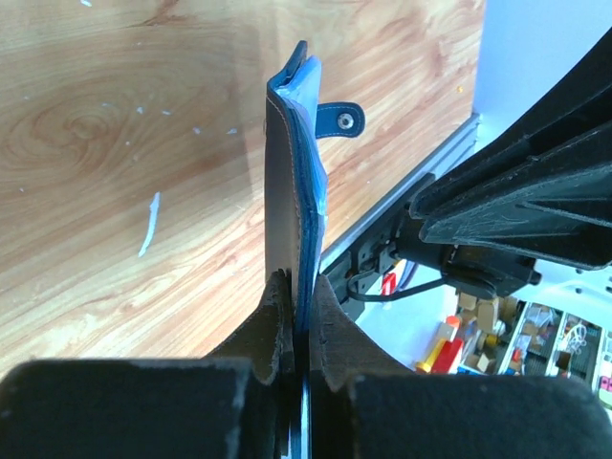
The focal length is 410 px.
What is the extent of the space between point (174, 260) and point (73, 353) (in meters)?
0.066

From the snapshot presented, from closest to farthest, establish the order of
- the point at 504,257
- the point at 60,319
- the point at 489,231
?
the point at 489,231 → the point at 60,319 → the point at 504,257

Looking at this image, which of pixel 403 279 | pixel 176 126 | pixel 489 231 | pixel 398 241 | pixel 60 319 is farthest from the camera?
pixel 403 279

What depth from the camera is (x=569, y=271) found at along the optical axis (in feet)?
1.223

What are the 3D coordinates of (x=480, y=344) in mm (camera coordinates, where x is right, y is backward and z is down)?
(1849, -4351, 1223)

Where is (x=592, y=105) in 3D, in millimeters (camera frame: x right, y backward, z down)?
(99, -142, -43)

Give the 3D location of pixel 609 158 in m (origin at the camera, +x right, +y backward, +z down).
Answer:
(0.096, -0.129, -0.022)

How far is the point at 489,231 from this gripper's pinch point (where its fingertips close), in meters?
0.075

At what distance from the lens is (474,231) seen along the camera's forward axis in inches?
6.17

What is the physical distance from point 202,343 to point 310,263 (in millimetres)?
192

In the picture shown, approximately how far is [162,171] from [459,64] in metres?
0.448

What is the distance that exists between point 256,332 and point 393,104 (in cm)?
35.3

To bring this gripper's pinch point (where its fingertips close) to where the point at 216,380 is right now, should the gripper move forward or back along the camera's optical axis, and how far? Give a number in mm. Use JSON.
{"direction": "back", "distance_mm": 116}

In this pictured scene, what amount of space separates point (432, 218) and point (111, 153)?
0.458 feet

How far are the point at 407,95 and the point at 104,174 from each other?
32.5 cm

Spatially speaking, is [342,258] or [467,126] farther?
[467,126]

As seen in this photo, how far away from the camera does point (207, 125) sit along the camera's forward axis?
223 mm

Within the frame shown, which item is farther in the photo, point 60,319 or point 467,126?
point 467,126

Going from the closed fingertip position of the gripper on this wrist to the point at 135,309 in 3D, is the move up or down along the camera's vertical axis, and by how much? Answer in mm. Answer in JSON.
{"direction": "down", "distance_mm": 23}

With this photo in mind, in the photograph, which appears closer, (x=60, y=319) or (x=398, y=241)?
(x=60, y=319)

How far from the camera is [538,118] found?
5.85 inches

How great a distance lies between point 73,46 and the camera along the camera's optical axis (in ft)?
0.520

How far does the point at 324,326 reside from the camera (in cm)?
9.4

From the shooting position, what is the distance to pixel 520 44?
0.579m

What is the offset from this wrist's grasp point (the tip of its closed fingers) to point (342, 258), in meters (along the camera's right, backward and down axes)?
(0.037, -0.250, 0.009)

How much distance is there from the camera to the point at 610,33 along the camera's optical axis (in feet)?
0.467

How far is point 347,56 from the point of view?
1.030 ft
